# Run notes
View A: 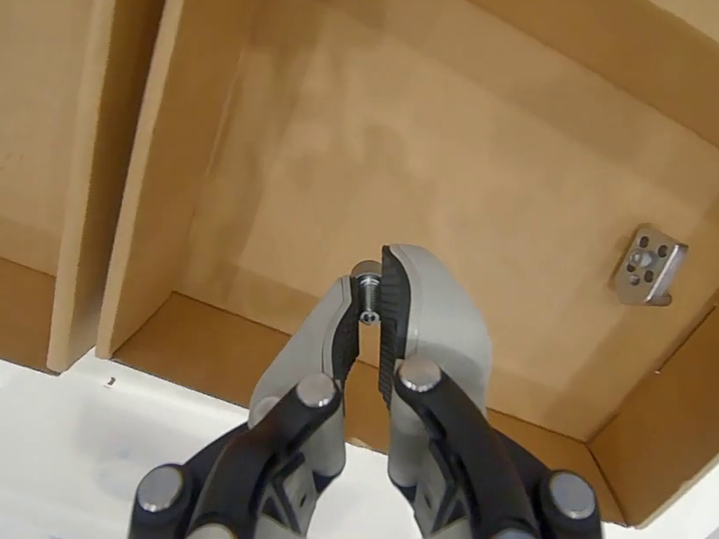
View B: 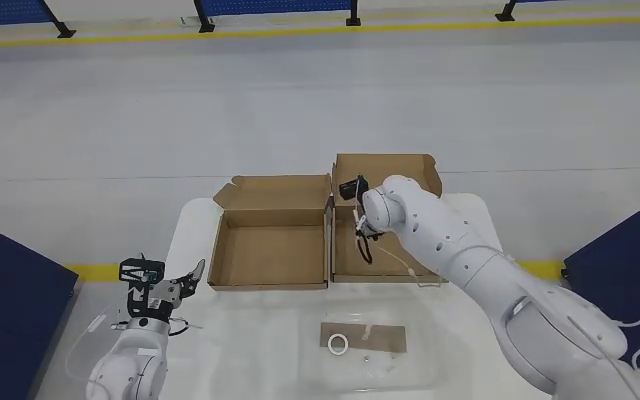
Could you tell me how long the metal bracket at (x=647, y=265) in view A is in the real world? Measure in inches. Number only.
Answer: 1.6
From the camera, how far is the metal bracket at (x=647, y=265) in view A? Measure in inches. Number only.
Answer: 8.7
